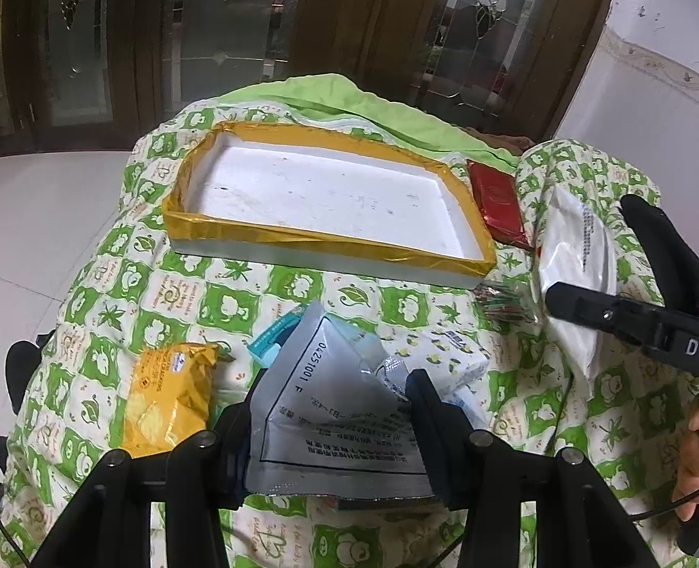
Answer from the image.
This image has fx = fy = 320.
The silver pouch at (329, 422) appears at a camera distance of nine centimetres.
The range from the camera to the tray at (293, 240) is twenty-three centimetres.
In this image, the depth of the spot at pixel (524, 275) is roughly thirty-three centimetres.
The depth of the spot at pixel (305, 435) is nine centimetres.
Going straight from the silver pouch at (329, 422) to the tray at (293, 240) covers sixteen centimetres.
